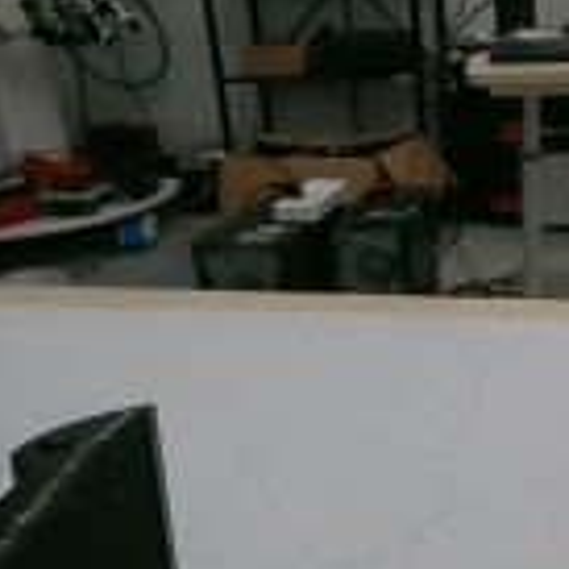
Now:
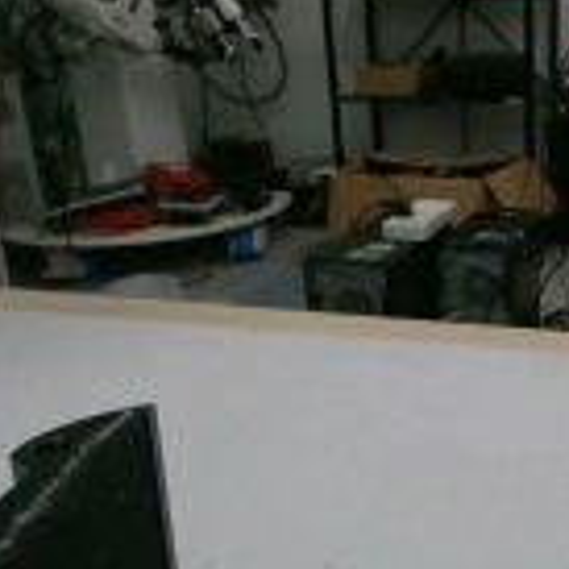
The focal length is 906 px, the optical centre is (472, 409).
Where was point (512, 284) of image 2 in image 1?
[408, 261]
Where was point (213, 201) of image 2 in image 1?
[98, 190]
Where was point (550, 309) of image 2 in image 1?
[450, 285]
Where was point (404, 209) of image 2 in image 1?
[295, 190]
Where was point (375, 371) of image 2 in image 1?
[244, 342]
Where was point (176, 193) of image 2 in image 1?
[57, 183]
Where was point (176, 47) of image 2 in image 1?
[47, 30]
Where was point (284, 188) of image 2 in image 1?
[173, 175]
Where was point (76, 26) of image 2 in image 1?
out of view
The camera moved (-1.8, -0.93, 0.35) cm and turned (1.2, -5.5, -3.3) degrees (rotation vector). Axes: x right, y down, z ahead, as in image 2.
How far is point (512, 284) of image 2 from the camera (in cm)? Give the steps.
Same point in image 1: (408, 261)
Lens distortion: small
With the camera's turn undone = (408, 261) rotated by (-1.2, 5.5, 3.3) degrees = (503, 280)
Shift in x = 503 - 512 = -9 px, too small to triangulate
Estimated depth ≈ 181.8 cm
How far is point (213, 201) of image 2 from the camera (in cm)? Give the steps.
Same point in image 1: (98, 190)
Lens distortion: small
With the camera's turn undone = (98, 190) rotated by (-1.2, 5.5, 3.3) degrees = (210, 199)
Shift in x = 210 - 213 = -3 px, too small to triangulate
Estimated depth ≈ 288.8 cm
